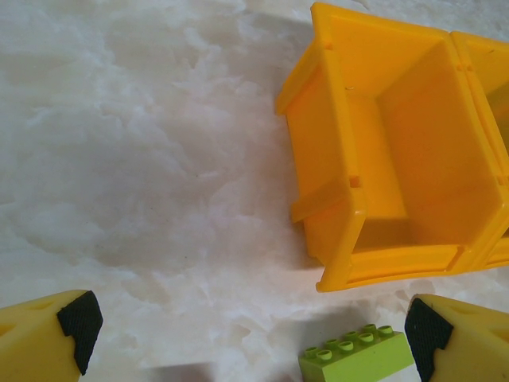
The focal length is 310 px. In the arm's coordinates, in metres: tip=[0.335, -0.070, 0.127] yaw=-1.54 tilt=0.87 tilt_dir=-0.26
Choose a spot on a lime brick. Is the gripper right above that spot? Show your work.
Lime brick: at (358, 354)
Going straight down, the gripper lands at: (190, 309)
Gap right in the picture ≈ 0.097 m
Gap up in the picture ≈ -0.025 m
Picture right, in the arm's axes = (cos(yaw), sin(yaw)) = (cos(-1.54), sin(-1.54)) = (0.031, -1.000)
Picture up, in the arm's axes = (-sin(yaw), cos(yaw)) = (1.000, 0.031)
Move = gap right × picture right + gap up × picture up = 0.097 × (0.031, -1.000) + (-0.025) × (1.000, 0.031) = (-0.022, -0.098) m
New position = tip + move = (0.335, -0.070) + (-0.022, -0.098) = (0.313, -0.168) m
Length of the move = √((-0.022)² + (-0.098)²) = 0.100 m
Lined up (within 0.02 m)? 0.100 ≥ 0.02, so no
